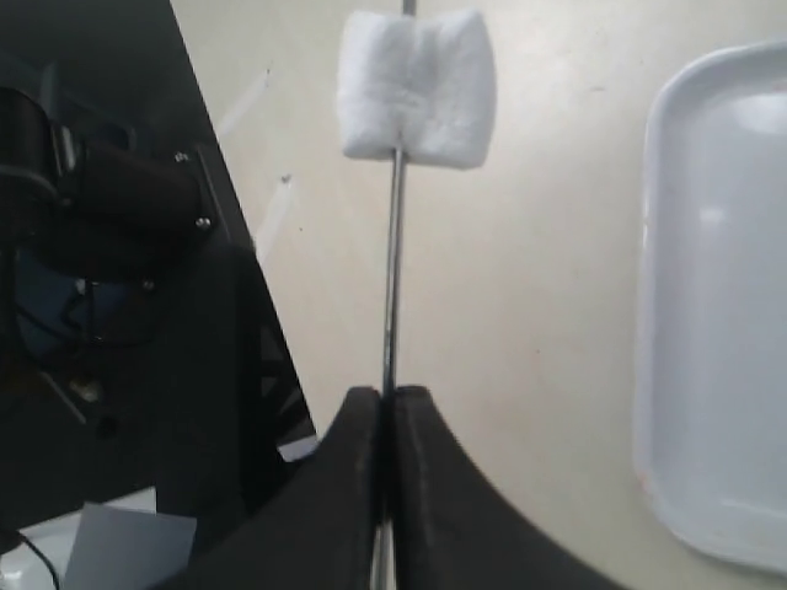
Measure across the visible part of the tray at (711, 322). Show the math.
Actual size ≈ 19.0 cm
Edges: (710, 54), (710, 553)
Size in pixels = 553 - 54 = 499 px
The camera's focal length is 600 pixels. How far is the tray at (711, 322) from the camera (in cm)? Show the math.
Distance from the camera = focal length · actual size / size in pixels = 600 · 19.0 / 499 = 22.8 cm
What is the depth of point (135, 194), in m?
0.407
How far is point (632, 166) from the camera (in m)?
0.267
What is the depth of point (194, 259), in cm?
44.2
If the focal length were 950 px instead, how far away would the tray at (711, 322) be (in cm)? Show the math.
Distance from the camera = focal length · actual size / size in pixels = 950 · 19.0 / 499 = 36.2 cm
